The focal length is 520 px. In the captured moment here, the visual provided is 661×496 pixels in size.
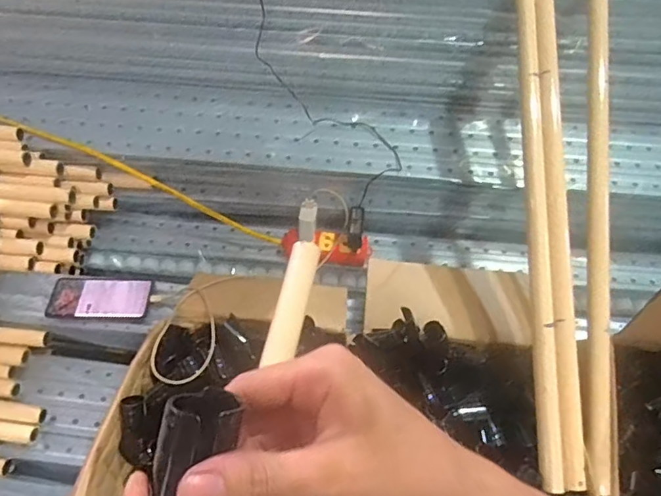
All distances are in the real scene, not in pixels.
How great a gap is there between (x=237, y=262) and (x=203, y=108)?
11.63 inches

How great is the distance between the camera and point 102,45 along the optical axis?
94.4cm

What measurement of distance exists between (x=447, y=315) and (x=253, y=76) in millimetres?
548

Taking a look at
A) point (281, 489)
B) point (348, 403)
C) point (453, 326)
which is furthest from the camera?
point (453, 326)

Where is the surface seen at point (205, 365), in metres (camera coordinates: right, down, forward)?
(-0.173, 0.162, 0.725)

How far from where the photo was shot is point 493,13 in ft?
2.710

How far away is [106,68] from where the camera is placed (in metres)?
0.964

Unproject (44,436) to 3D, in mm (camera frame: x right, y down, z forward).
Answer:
(-444, 292, 813)

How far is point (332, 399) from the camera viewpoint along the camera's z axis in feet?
0.788

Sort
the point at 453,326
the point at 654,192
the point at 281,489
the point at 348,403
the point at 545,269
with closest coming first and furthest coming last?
the point at 281,489 < the point at 348,403 < the point at 545,269 < the point at 453,326 < the point at 654,192

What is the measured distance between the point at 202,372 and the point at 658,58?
882 mm

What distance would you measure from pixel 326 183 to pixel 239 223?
0.587 ft

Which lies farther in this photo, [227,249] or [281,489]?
[227,249]

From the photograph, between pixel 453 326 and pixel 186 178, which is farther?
pixel 186 178

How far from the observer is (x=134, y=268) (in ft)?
3.364

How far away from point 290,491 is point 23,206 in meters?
0.865

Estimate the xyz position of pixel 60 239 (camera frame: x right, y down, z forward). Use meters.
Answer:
(-0.480, -0.016, 0.931)

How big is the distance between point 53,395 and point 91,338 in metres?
0.103

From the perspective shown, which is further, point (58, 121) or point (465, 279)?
point (58, 121)

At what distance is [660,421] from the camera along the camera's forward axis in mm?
716

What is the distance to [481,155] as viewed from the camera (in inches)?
36.28

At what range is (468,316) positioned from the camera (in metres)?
0.805

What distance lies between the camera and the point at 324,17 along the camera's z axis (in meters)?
0.847
